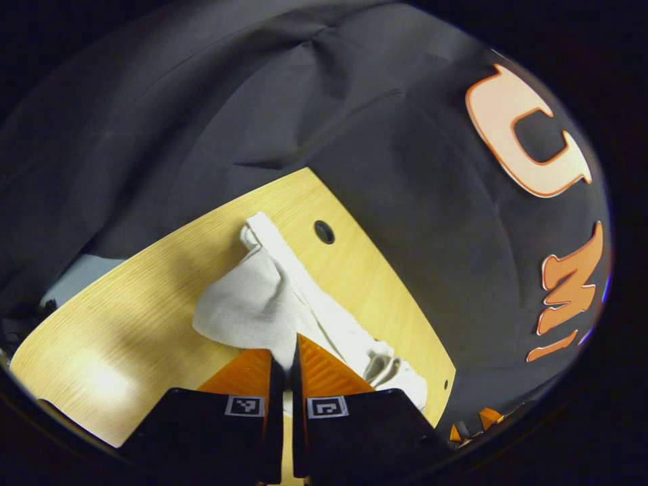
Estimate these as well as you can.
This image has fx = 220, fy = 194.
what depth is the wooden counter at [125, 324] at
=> 5.2 inches.
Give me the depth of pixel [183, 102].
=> 9.6 inches.
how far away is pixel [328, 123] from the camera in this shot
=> 16.9 inches.
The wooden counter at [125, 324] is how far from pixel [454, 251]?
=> 25.6 inches.
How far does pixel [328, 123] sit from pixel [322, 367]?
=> 20.0 inches.
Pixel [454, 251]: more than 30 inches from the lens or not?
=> No.
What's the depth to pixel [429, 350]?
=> 21.1 inches.
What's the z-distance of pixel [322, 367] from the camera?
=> 3.8 inches.
